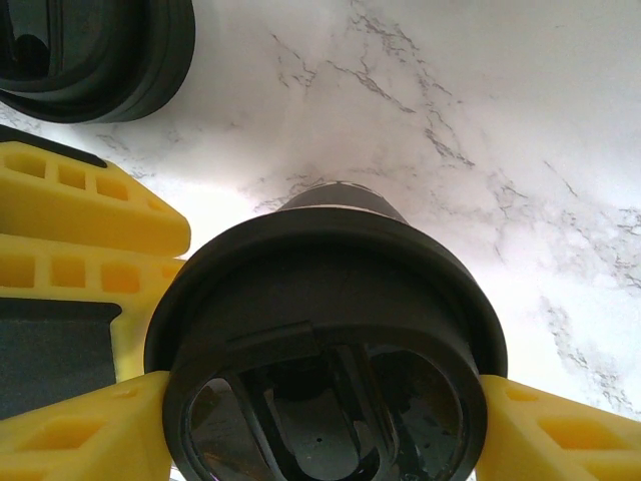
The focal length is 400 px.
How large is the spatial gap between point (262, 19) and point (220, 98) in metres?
0.04

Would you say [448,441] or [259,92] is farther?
[259,92]

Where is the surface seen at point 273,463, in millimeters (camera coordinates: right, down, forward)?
(-10, 47, 84)

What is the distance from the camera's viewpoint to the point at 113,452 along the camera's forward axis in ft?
0.21

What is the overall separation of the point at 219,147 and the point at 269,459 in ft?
0.51

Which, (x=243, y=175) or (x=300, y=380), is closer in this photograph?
(x=300, y=380)

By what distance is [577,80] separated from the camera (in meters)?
0.18

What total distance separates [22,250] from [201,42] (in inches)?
5.30

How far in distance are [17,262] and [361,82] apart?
15.3cm

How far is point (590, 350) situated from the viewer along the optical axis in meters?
0.22

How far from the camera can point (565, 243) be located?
20.3 cm

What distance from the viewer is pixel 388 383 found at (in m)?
0.08

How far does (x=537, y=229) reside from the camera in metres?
0.20

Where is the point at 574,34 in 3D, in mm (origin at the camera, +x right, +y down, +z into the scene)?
(112, -92, 172)

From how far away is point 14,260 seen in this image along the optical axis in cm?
9.0

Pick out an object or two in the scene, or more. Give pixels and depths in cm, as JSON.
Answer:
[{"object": "black lid", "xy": [321, 292], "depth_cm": 7.3}]

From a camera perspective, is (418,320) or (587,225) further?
(587,225)

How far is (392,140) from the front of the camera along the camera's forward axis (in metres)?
0.19
